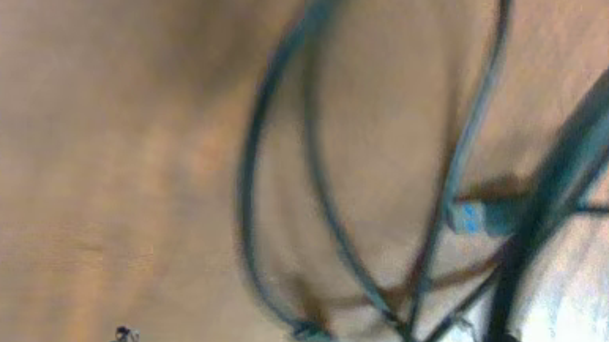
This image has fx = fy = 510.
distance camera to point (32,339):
0.219m.
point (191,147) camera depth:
0.210m.
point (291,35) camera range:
0.204m.
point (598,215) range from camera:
0.189m.
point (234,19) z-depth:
0.207m.
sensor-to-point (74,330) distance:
0.216m.
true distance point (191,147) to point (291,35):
0.060m.
